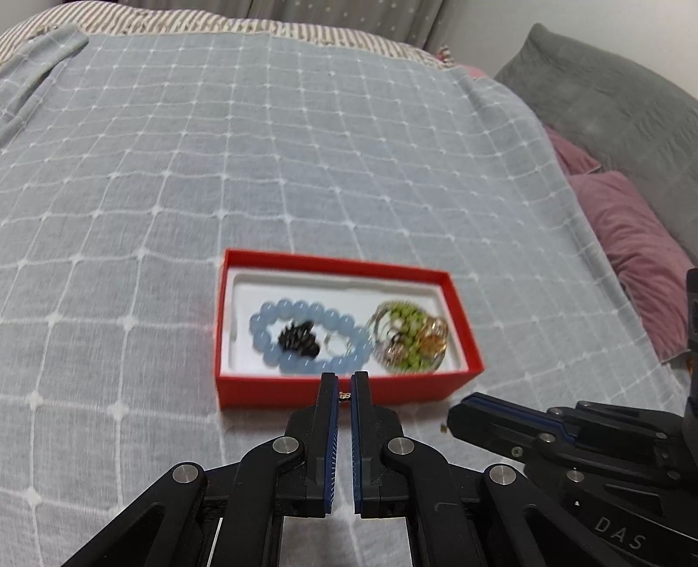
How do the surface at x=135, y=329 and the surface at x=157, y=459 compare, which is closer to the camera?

surface at x=157, y=459

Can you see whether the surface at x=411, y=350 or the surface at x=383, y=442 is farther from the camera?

surface at x=411, y=350

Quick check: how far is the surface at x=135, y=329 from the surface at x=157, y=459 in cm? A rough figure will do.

10

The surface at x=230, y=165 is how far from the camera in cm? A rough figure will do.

37

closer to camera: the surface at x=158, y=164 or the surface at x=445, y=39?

surface at x=158, y=164

